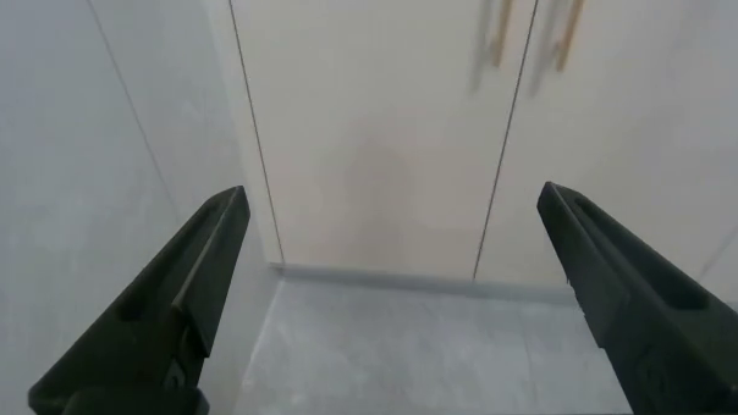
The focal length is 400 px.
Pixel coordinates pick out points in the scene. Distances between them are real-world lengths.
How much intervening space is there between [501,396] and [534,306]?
0.237 m

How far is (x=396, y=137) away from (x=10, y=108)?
454mm

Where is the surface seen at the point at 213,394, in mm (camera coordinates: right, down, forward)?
(-255, 307, 640)

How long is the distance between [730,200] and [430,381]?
590 mm

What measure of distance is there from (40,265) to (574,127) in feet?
2.142

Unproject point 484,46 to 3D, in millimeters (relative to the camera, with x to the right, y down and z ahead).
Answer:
(152, -212, 529)

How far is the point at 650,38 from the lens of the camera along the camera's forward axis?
0.506m

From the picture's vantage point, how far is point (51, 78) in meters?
0.320

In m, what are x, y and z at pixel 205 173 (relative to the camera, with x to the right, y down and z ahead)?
(-0.232, -0.047, 0.565)

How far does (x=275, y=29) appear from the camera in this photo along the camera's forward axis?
540mm

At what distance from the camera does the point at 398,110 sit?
59.5 centimetres

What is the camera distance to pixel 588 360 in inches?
30.85

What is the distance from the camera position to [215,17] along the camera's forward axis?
0.539 m

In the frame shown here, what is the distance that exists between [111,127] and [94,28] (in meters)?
0.088

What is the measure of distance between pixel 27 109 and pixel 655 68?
0.689 meters

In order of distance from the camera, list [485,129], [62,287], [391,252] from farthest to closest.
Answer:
[391,252] > [485,129] > [62,287]

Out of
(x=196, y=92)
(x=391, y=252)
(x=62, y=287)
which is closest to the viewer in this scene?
(x=62, y=287)

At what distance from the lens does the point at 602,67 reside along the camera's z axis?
0.533 meters

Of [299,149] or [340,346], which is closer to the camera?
[299,149]

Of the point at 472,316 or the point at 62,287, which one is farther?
the point at 472,316

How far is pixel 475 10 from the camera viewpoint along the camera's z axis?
0.502 metres

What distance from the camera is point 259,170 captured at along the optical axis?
26.88 inches

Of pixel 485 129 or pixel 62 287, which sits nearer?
pixel 62 287
